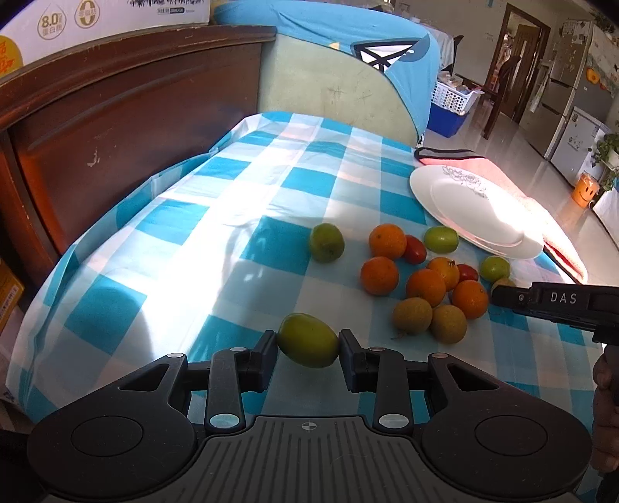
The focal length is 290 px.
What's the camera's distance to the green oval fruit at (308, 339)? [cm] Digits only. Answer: 13.7
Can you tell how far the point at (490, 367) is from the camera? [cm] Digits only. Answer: 18.8
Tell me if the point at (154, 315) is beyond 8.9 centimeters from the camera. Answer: yes
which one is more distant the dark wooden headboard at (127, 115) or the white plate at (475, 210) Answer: white plate
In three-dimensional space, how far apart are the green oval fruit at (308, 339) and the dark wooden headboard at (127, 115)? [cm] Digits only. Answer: 24.7
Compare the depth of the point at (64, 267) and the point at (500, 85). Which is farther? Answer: point at (500, 85)
